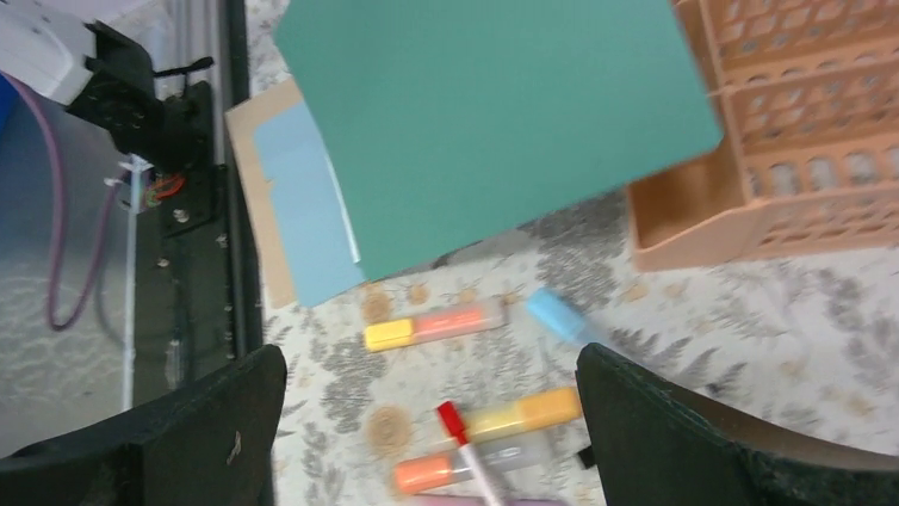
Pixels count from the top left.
1. To separate the thin teal plastic folder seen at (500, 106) from the gripper, is it good advice to move the thin teal plastic folder toward the camera image's left?
no
2. If a plan requires the thin teal plastic folder to be right of the gripper in the camera view, is that requirement met?
yes
